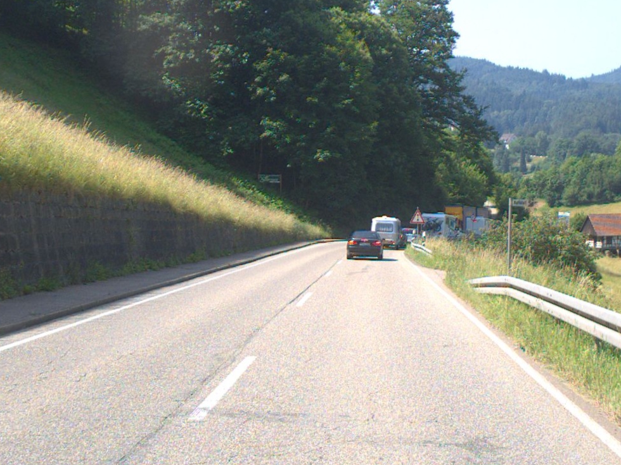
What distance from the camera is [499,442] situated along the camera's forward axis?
7506mm

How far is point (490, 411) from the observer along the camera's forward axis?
8.71 meters

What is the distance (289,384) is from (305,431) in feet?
7.74

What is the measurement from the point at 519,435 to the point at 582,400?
1.95 meters

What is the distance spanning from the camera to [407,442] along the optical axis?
7.55 metres

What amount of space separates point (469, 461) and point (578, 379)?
3807 mm

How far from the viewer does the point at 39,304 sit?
18.5m

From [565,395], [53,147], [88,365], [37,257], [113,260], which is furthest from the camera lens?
[113,260]

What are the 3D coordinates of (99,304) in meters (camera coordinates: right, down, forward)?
(-3.97, 1.30, 19.36)

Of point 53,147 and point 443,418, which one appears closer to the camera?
point 443,418

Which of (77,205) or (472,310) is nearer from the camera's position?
(472,310)

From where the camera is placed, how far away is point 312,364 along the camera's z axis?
1168 cm

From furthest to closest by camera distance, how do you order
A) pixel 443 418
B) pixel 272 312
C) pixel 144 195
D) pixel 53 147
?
pixel 144 195, pixel 53 147, pixel 272 312, pixel 443 418

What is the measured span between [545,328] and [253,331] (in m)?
4.60

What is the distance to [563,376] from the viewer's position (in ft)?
35.4

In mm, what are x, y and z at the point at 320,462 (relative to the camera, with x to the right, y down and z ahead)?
(71, 1475, 6883)

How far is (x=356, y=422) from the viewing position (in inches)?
322

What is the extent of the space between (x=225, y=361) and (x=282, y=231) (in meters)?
61.6

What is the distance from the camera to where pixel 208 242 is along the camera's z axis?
42761 millimetres

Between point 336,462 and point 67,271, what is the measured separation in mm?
16841

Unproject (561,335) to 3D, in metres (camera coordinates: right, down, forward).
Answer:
(2.97, 1.17, 12.02)

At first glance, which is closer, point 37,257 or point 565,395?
point 565,395

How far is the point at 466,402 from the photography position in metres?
9.16
